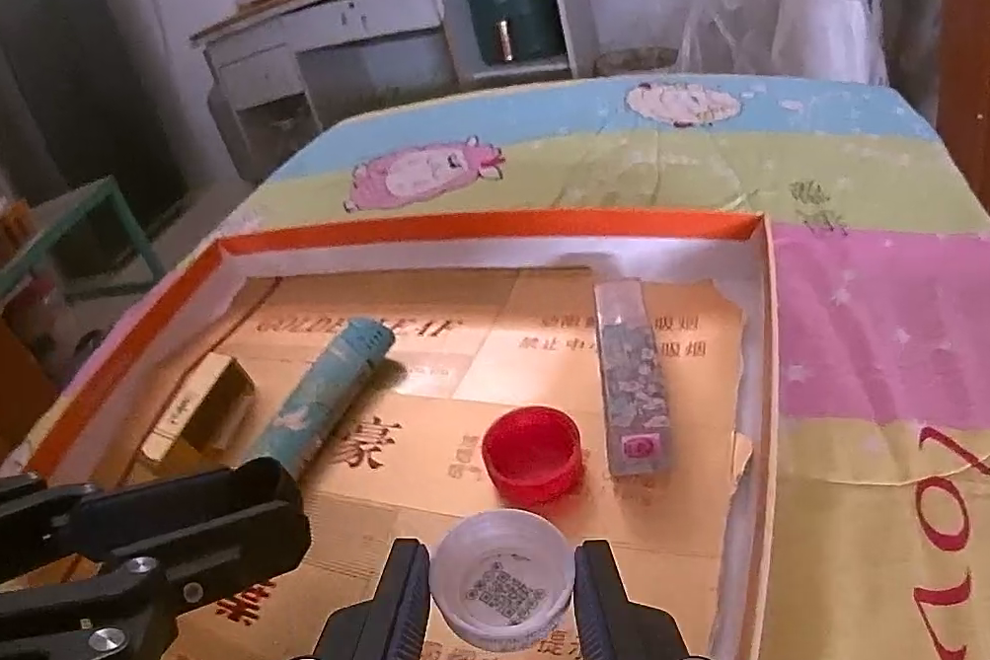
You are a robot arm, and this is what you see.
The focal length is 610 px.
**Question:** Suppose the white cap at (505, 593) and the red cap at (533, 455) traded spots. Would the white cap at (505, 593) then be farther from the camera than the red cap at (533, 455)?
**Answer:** yes

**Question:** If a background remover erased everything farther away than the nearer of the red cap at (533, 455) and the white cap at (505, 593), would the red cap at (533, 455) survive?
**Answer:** no

